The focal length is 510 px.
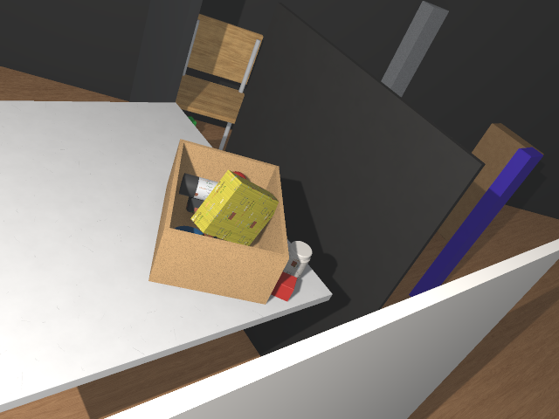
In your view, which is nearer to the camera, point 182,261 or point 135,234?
point 182,261

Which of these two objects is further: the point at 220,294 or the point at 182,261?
the point at 220,294

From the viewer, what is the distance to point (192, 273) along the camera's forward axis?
1.218 m

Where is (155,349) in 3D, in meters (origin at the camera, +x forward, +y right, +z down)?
(1.086, -0.265, 0.301)

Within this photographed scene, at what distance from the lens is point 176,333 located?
3.727 ft

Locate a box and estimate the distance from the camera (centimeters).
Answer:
(235,209), 127.6 centimeters

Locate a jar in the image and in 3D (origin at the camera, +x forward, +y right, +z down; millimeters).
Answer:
(298, 258), at (1346, 50, 131)

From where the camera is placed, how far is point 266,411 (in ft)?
1.806

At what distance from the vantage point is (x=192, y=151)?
1457 mm

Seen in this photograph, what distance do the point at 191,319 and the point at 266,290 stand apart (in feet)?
0.663

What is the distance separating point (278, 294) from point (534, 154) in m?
1.722

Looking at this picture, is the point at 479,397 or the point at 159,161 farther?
the point at 479,397

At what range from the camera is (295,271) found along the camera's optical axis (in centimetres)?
136.8

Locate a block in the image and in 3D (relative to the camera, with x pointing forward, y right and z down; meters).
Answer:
[284,286], at (1.312, 0.012, 0.200)

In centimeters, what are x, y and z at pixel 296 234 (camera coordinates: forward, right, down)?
(200.5, 6.7, 9.8)

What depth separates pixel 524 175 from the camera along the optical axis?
2.525m

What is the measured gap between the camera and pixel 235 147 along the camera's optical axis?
2244 mm

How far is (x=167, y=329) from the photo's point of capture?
3.727 ft

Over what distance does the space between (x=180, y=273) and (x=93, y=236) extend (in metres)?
0.251

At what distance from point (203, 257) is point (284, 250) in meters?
0.193
